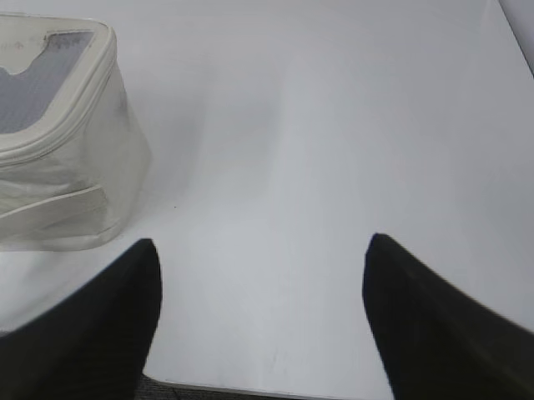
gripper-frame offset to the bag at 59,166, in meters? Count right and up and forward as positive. (-0.137, -0.032, 0.166)
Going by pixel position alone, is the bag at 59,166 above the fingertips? yes
